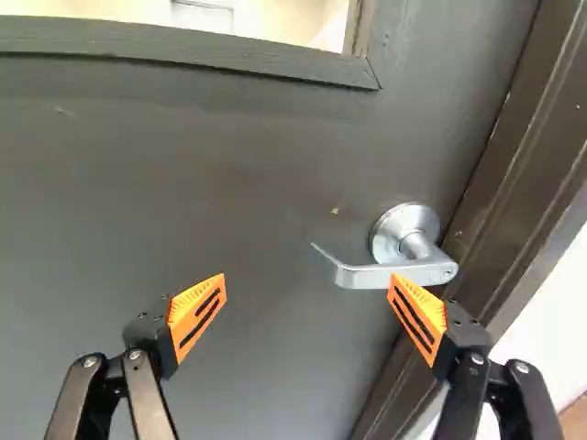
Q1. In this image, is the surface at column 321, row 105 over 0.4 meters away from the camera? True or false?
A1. false

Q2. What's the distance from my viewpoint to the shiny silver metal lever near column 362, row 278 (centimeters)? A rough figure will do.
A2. 19 centimeters

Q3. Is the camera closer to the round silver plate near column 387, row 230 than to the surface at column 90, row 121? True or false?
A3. false

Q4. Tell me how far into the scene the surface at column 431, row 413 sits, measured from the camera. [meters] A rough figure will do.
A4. 0.33 meters

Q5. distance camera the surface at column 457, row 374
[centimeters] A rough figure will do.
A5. 10 centimeters

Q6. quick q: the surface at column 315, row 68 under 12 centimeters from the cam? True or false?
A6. false

